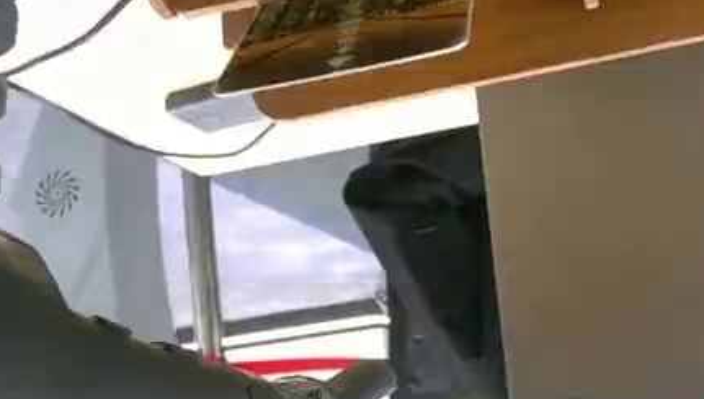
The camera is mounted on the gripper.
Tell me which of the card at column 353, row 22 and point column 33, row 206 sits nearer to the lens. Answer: Looks like the card at column 353, row 22.
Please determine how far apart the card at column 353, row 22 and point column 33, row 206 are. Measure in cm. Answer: Approximately 143.7 cm.
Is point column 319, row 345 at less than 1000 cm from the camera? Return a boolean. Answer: true
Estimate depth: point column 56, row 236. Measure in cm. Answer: Approximately 143.1 cm.
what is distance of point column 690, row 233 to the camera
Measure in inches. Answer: Roughly 11.2 in from the viewpoint.
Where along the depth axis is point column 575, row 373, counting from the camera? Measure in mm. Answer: It's about 270 mm away.
